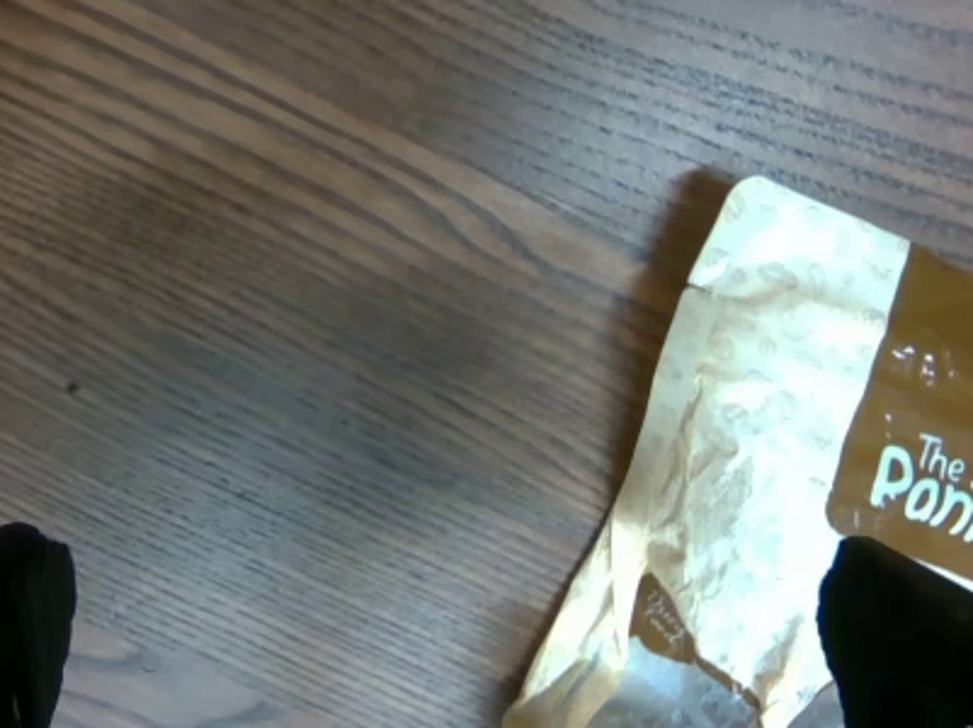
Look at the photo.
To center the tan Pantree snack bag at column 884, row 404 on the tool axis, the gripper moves 3.9 in to the right and 1.0 in down.
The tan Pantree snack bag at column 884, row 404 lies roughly 5.0 in from the fingertips.
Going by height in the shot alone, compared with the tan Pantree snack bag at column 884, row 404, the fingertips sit lower.
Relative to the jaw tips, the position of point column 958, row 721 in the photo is lower.
